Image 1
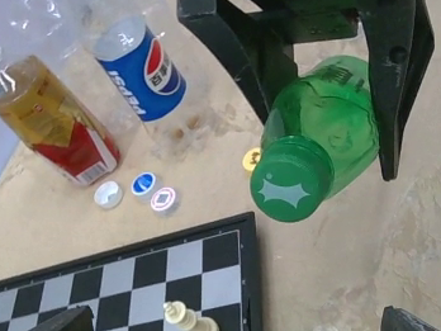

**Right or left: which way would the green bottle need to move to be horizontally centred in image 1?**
left

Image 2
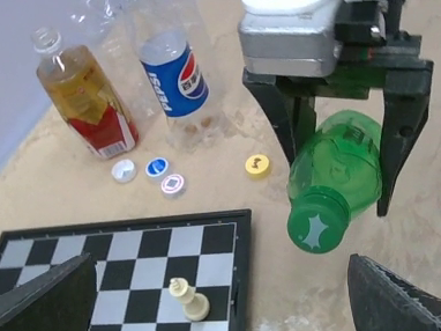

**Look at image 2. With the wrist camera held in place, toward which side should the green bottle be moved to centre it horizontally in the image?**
left

